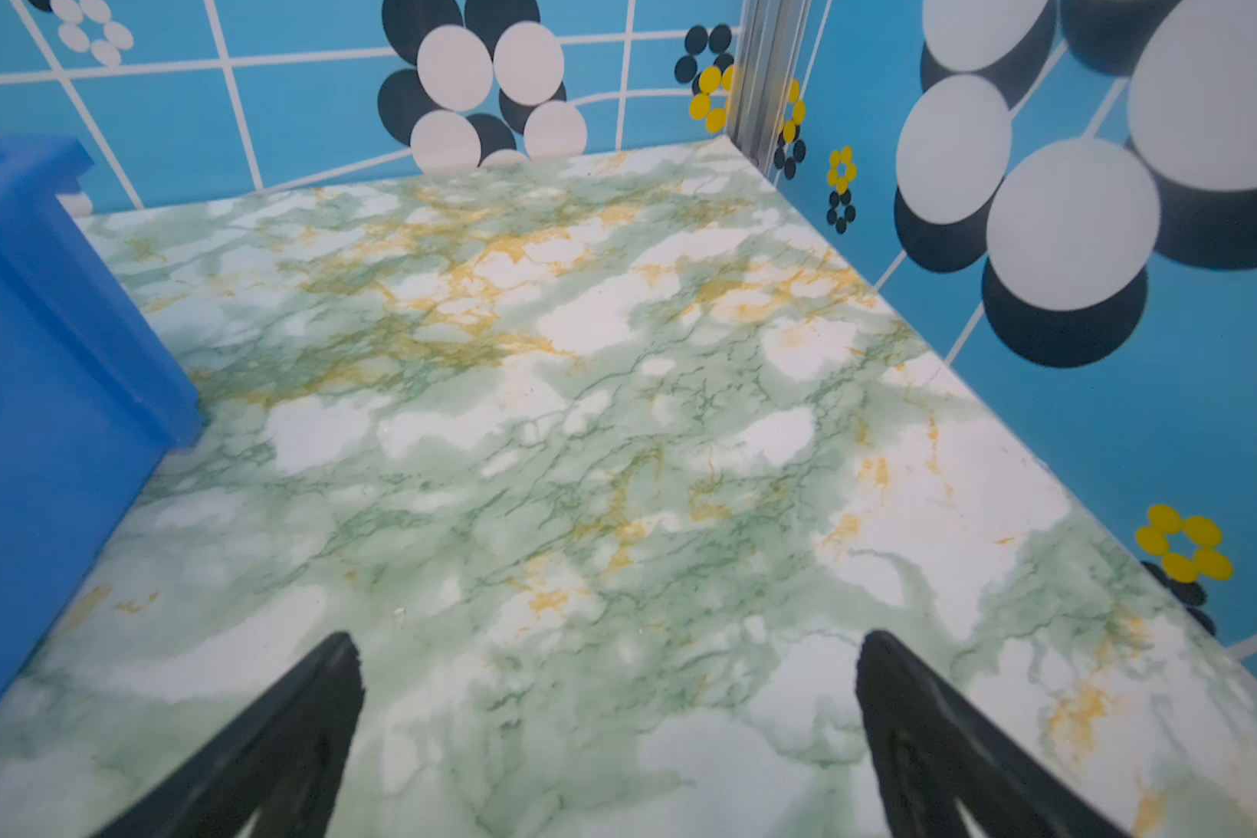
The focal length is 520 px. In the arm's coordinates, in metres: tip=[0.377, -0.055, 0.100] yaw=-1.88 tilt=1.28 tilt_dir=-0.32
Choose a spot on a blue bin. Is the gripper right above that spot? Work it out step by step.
Blue bin: at (11, 395)
Where the gripper would land: (587, 784)
Error right in the image: about -0.182 m
Error up in the image: about 0.076 m
Image right, in the arm's axes = (cos(yaw), sin(yaw)) = (cos(-1.88), sin(-1.88)) = (-0.304, -0.953)
Image up, in the arm's axes = (-sin(yaw), cos(yaw)) = (0.953, -0.304)
Move = error right * image right + error up * image up = -0.182 * (-0.304, -0.953) + 0.076 * (0.953, -0.304) = (0.128, 0.150) m
New position = tip + move = (0.377, -0.055) + (0.128, 0.150) = (0.505, 0.095) m
Distance to move = sqrt(0.128^2 + 0.150^2) = 0.197 m
Lined up (within 0.02 m)? 0.197 >= 0.02, so no
